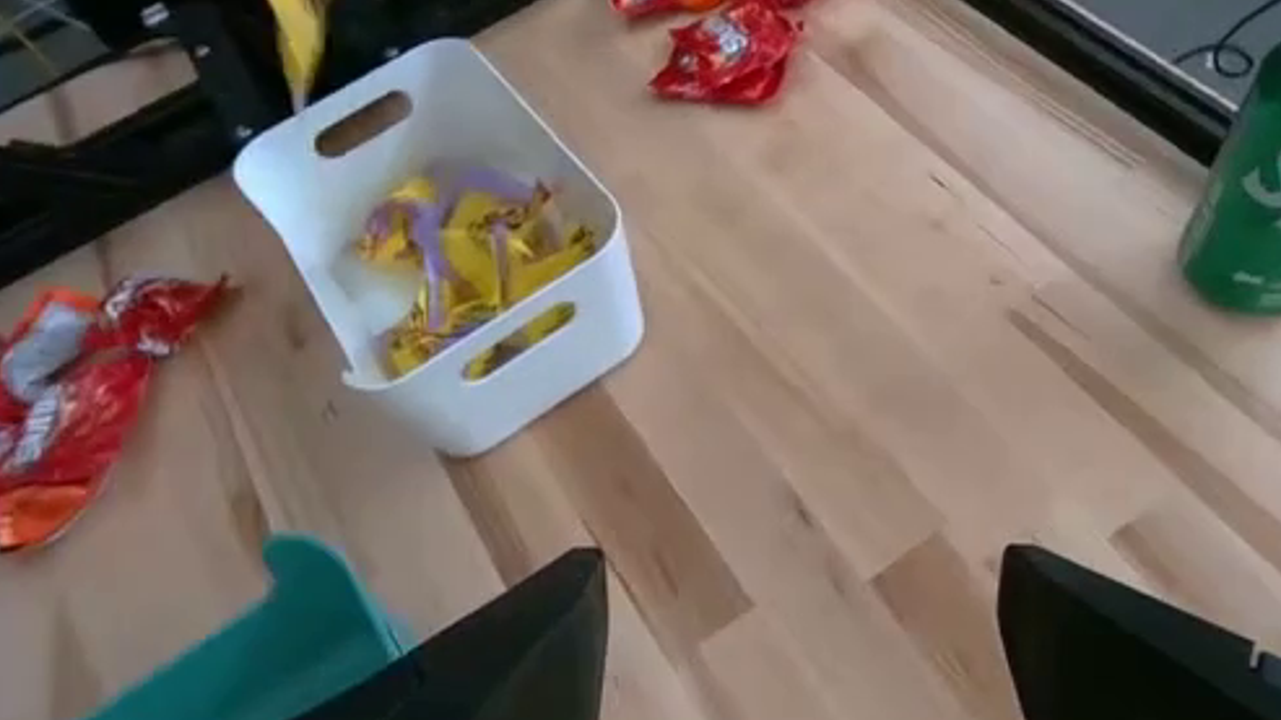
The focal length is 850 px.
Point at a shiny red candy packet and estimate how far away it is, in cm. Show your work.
Position in the image: (728, 61)
Edges: (674, 47), (788, 55)
Apparent size = sqrt((788 - 674)^2 + (55 - 47)^2) = 114 px
True size: about 7.2 cm
Distance = focal length * true size / apparent size = 850 * 7.2 / 114 = 53.7 cm
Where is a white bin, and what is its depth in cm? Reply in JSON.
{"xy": [474, 126], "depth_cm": 46.5}
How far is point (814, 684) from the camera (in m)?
0.34
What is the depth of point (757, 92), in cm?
49.6
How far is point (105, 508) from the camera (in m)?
0.43
